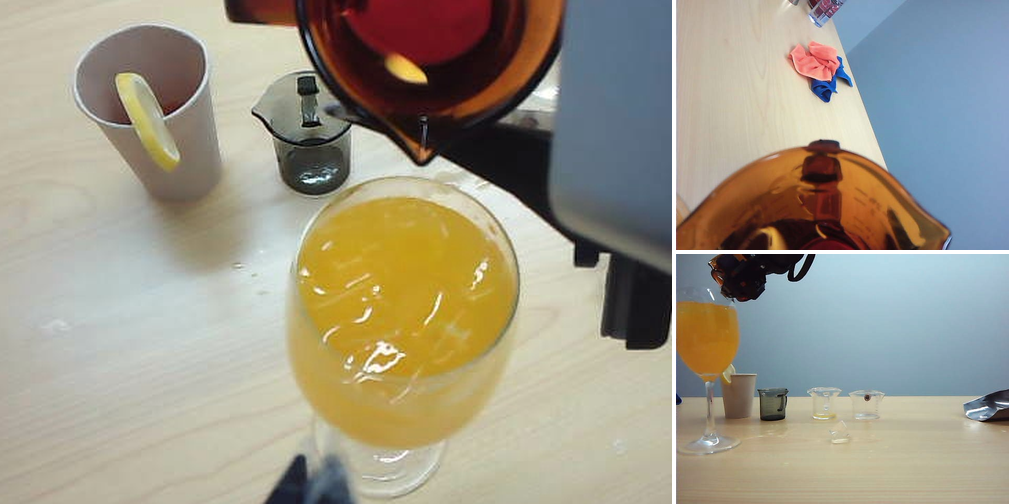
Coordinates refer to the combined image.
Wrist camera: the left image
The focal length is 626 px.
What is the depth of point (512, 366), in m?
0.37
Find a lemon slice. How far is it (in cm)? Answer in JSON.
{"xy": [144, 119], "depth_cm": 30.5}
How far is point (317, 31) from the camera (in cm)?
14.2
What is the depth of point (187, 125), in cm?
34.9
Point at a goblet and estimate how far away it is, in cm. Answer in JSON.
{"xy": [402, 313], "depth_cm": 16.8}
